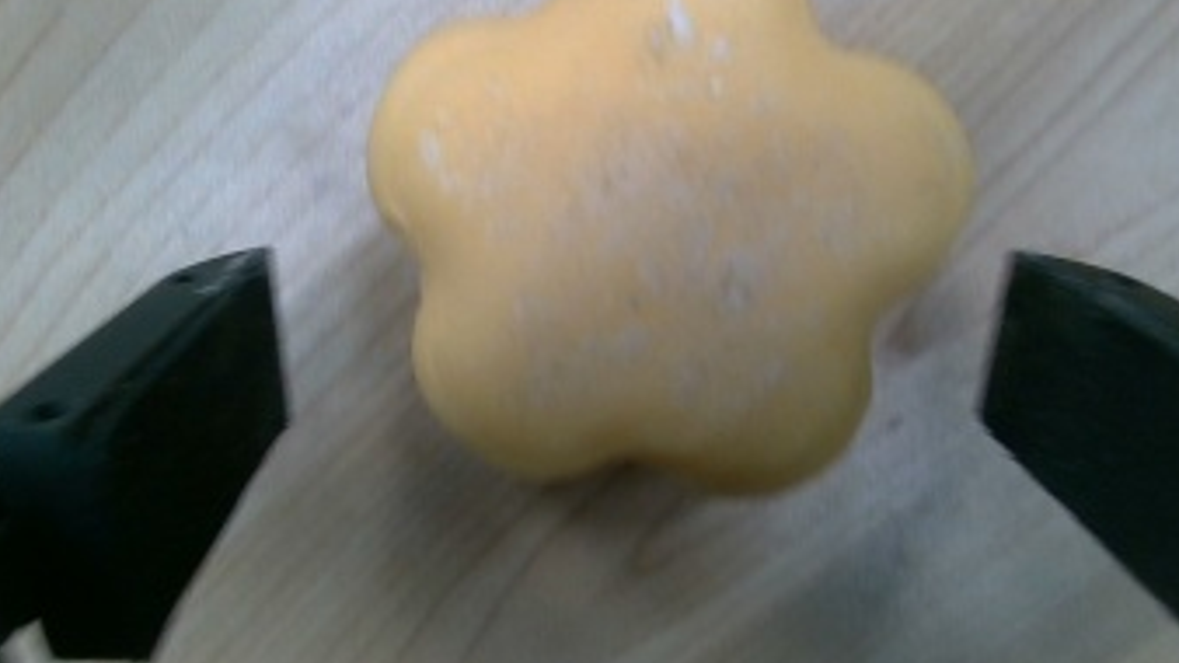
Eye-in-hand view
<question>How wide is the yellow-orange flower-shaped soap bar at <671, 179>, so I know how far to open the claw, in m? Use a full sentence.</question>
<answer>The yellow-orange flower-shaped soap bar at <671, 179> is approximately 0.06 metres in width.</answer>
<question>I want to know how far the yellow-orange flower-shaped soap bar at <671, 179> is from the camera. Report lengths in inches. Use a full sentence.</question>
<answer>The z-distance from the camera to the yellow-orange flower-shaped soap bar at <671, 179> is 3 inches.</answer>
